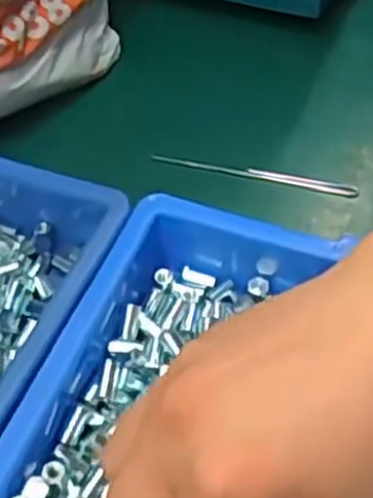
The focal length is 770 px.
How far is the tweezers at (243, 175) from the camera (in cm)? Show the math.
Edge pixels: (151, 157), (359, 194)
Physical span parallel to the image plane ≈ 12.8 cm
Span in the image = √((359 - 151)² + (194 - 157)²) = 211 px
Distance = focal length × physical span / span in the image = 770 × 12.8 / 211 = 46.7 cm
